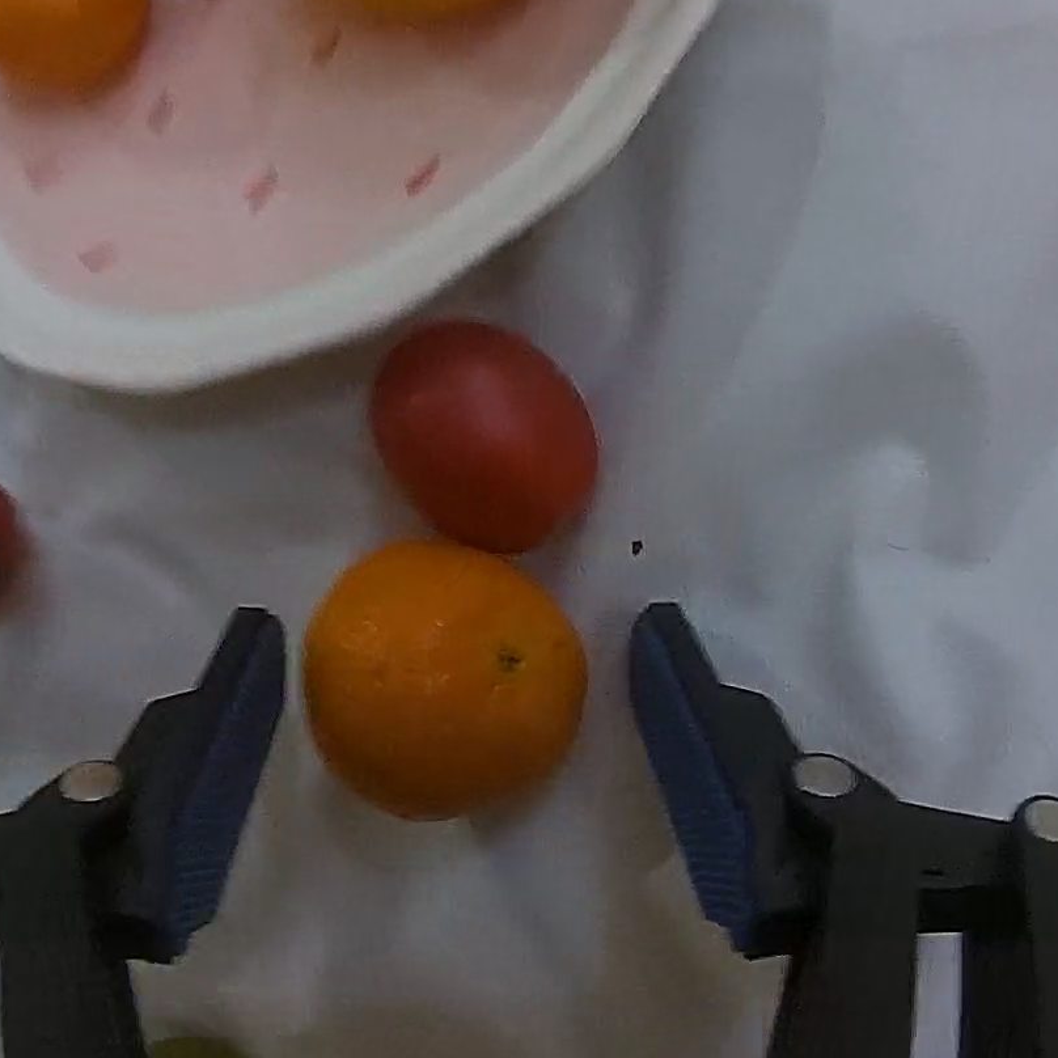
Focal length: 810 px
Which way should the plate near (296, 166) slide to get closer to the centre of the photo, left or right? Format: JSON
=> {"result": "right"}
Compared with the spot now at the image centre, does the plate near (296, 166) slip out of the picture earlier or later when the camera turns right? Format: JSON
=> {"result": "earlier"}
